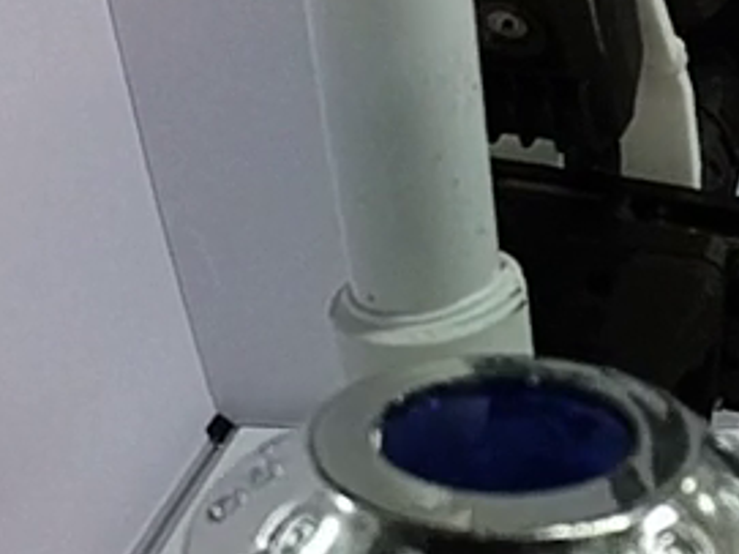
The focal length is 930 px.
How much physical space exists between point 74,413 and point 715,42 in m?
0.702

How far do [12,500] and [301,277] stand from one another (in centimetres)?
37.3

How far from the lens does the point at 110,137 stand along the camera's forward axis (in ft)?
2.915

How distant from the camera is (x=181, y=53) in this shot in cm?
88.1

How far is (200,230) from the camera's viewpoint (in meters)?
0.968

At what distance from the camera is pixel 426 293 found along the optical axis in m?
0.140

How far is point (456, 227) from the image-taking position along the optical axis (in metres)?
0.138

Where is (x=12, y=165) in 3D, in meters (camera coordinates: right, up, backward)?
(-0.305, 0.093, -0.750)

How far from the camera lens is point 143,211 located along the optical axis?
0.945 m

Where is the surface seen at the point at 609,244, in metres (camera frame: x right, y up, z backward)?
(0.049, 0.007, -0.187)

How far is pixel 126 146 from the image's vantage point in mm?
914

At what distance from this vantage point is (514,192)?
0.646 ft

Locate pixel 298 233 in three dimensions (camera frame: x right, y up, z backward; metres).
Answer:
(-0.071, 0.044, -0.934)

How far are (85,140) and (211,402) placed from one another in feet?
1.161

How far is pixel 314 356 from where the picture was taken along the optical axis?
3.268 ft

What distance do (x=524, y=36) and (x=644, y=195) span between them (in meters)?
0.057

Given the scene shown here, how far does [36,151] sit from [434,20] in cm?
72.5
